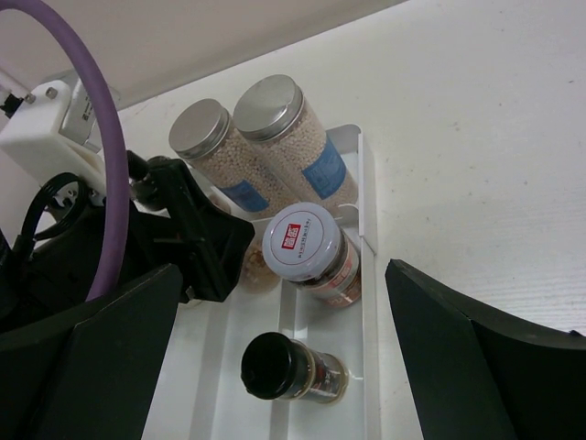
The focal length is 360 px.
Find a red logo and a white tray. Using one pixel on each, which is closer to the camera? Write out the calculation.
Red logo: pixel (291, 234), depth ≈ 27.5 cm
White tray: pixel (202, 402), depth ≈ 33.4 cm
Comparison: 27.5 < 33.4
Closer to the camera: red logo
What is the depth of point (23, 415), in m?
0.07
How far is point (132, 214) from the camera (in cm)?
21.1
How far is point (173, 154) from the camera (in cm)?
58.0
